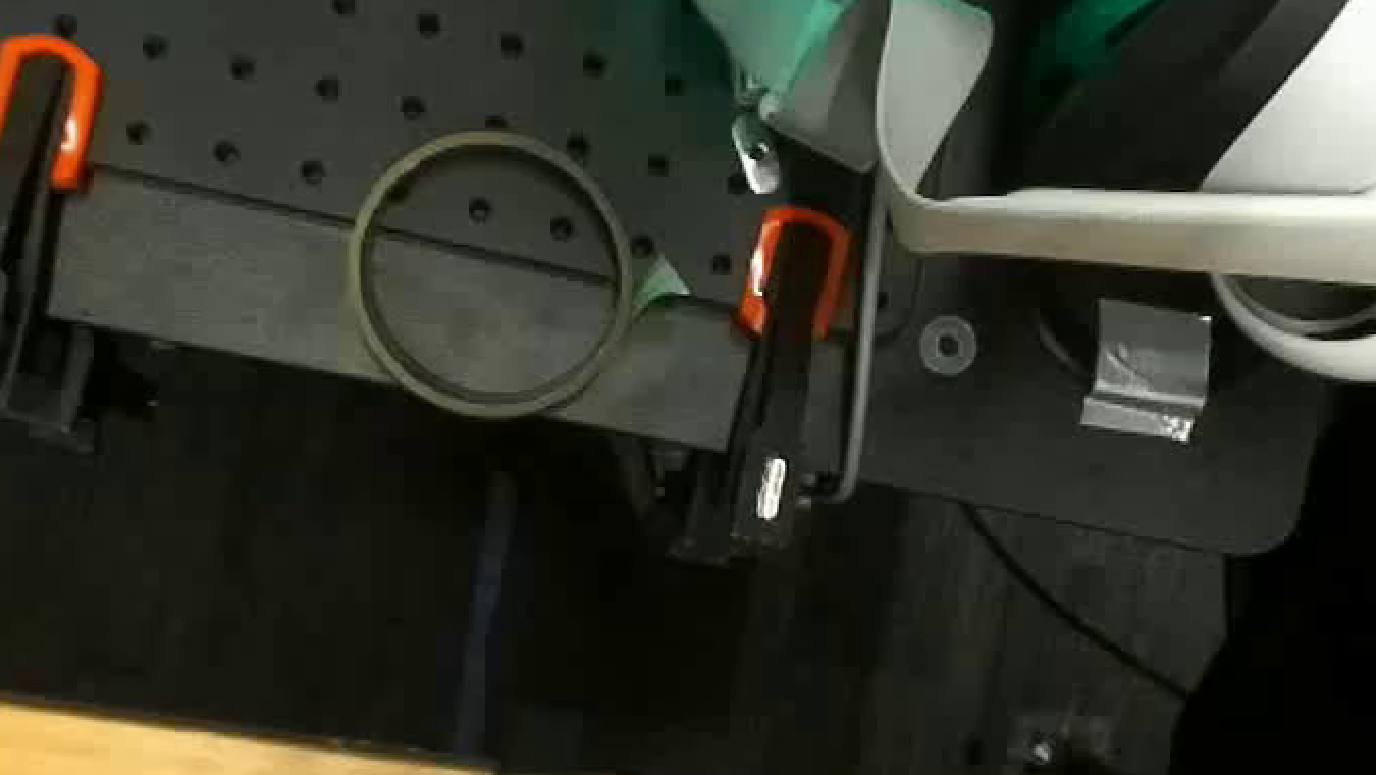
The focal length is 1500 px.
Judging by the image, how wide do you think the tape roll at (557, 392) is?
Roughly 0.085 meters.
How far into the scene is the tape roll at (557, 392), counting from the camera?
Approximately 0.448 meters.
